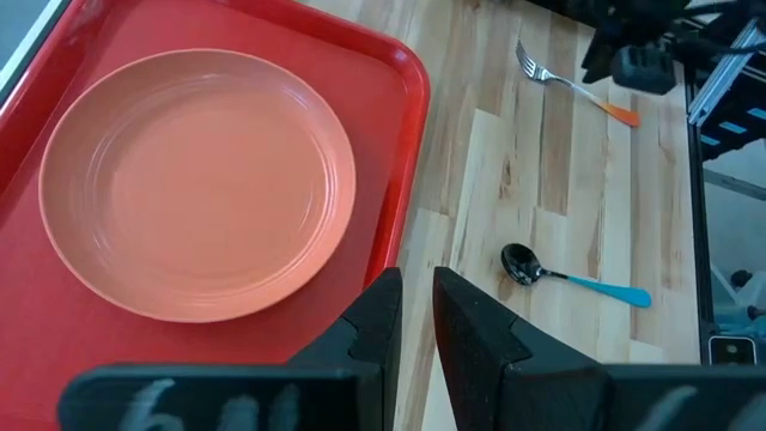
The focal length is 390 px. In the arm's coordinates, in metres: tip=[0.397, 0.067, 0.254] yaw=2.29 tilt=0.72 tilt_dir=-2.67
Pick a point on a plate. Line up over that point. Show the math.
Plate: at (198, 180)
Where the gripper would land: (337, 336)
Offset right in the image ≈ -0.137 m
Offset up in the image ≈ 0.137 m
Image right, in the arm's axes = (cos(yaw), sin(yaw)) = (cos(2.29), sin(2.29)) = (-0.659, 0.752)
Image up, in the arm's axes = (-sin(yaw), cos(yaw)) = (-0.752, -0.659)
Move = offset right * image right + offset up * image up = -0.137 * (-0.659, 0.752) + 0.137 * (-0.752, -0.659) = (-0.013, -0.193) m
Goal = tip + move = (0.397, 0.067) + (-0.013, -0.193) = (0.384, -0.126) m
Length of the move = sqrt((-0.013)^2 + (-0.193)^2) = 0.193 m
Lined up before moving (within 0.02 m)? 0.193 >= 0.02, so no
